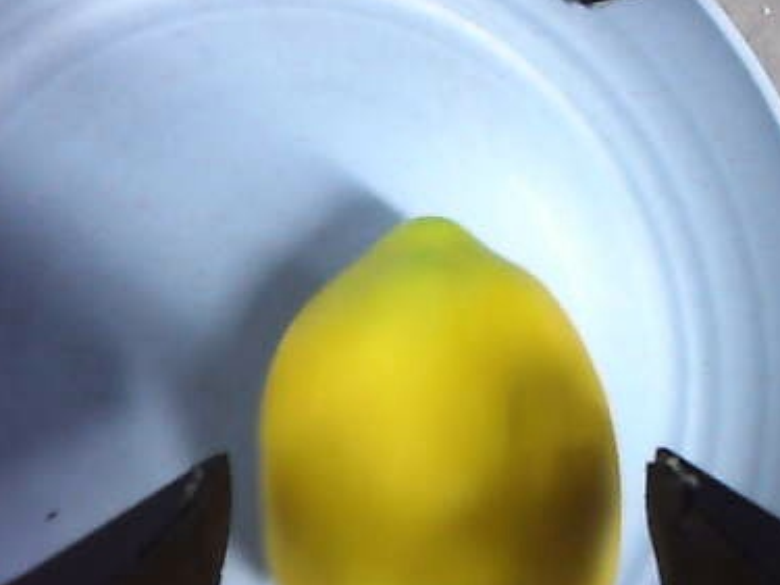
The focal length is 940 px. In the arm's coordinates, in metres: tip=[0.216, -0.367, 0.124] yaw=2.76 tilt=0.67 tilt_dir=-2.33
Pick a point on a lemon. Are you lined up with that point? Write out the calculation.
Lemon: pixel (437, 467)
Going straight down, the gripper lands at: (440, 484)
Error right in the image ≈ 0.000 m
Error up in the image ≈ 0.003 m
Image right, in the arm's axes = (cos(yaw), sin(yaw)) = (cos(2.76), sin(2.76)) = (-0.928, 0.372)
Image up, in the arm's axes = (-sin(yaw), cos(yaw)) = (-0.372, -0.928)
Move = error right × image right + error up × image up = 0.000 × (-0.928, 0.372) + 0.003 × (-0.372, -0.928) = (-0.001, -0.003) m
New position = tip + move = (0.216, -0.367) + (-0.001, -0.003) = (0.215, -0.370) m
Distance to move = √((-0.001)² + (-0.003)²) = 0.003 m
Lined up (within 0.02 m)? 0.003 < 0.02, so yes
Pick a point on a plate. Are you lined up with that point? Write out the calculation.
Plate: pixel (13, 209)
Going straight down, the gripper lands at: (440, 484)
Error right in the image ≈ -0.070 m
Error up in the image ≈ 0.058 m
Image right, in the arm's axes = (cos(yaw), sin(yaw)) = (cos(2.76), sin(2.76)) = (-0.928, 0.372)
Image up, in the arm's axes = (-sin(yaw), cos(yaw)) = (-0.372, -0.928)
Move = error right × image right + error up × image up = -0.070 × (-0.928, 0.372) + 0.058 × (-0.372, -0.928) = (0.043, -0.080) m
New position = tip + move = (0.216, -0.367) + (0.043, -0.080) = (0.259, -0.447) m
Distance to move = √(0.043² + (-0.080)²) = 0.091 m
Lined up (within 0.02 m)? 0.091 ≥ 0.02, so no
